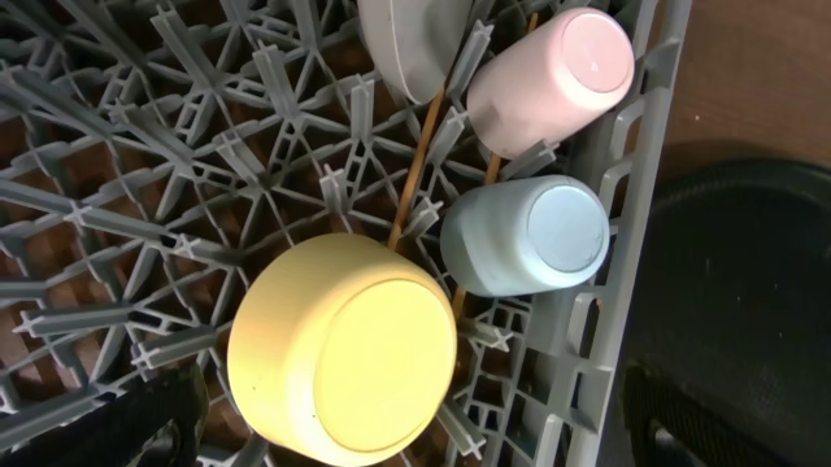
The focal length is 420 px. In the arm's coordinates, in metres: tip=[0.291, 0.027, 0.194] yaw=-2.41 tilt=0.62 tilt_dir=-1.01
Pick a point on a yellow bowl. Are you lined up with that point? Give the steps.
Yellow bowl: pixel (342, 348)
Spot straight below the gripper: (387, 341)
Offset right in the picture ≈ -0.020 m
Offset up in the picture ≈ -0.001 m
Picture right, in the arm's axes = (cos(yaw), sin(yaw)) = (cos(-2.41), sin(-2.41)) = (-0.744, -0.668)
Picture up, in the arm's axes = (-sin(yaw), cos(yaw)) = (0.668, -0.744)
Move = offset right × picture right + offset up × picture up = -0.020 × (-0.744, -0.668) + (-0.001) × (0.668, -0.744) = (0.014, 0.014) m
Goal = tip + move = (0.291, 0.027) + (0.014, 0.014) = (0.305, 0.041) m
Length of the move = √(0.014² + 0.014²) = 0.01980 m
Lined up (within 0.02 m)? 0.01980 < 0.02, so yes
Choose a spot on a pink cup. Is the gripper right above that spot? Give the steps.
Pink cup: pixel (549, 84)
Spot straight below the gripper: (387, 341)
Offset right in the picture ≈ 0.084 m
Offset up in the picture ≈ 0.133 m
Picture right, in the arm's axes = (cos(yaw), sin(yaw)) = (cos(-2.41), sin(-2.41)) = (-0.744, -0.668)
Picture up, in the arm's axes = (-sin(yaw), cos(yaw)) = (0.668, -0.744)
Move = offset right × picture right + offset up × picture up = 0.084 × (-0.744, -0.668) + 0.133 × (0.668, -0.744) = (0.026, -0.155) m
Goal = tip + move = (0.291, 0.027) + (0.026, -0.155) = (0.317, -0.128) m
Length of the move = √(0.026² + (-0.155)²) = 0.157 m
Lined up (within 0.02 m)? 0.157 ≥ 0.02, so no
